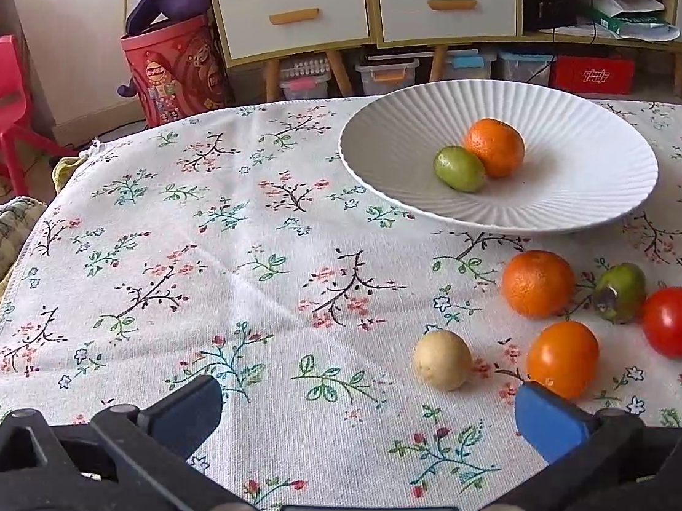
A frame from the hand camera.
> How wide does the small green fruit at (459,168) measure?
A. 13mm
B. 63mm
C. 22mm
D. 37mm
D.
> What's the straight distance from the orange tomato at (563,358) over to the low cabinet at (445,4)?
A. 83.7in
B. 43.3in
B.
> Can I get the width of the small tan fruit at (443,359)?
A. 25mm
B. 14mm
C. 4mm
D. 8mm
A.
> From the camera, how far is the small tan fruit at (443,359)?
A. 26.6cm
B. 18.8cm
B.
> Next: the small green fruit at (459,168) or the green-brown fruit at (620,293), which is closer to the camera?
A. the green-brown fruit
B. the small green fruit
A.
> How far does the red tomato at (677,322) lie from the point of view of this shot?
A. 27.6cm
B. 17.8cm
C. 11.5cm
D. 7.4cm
B.
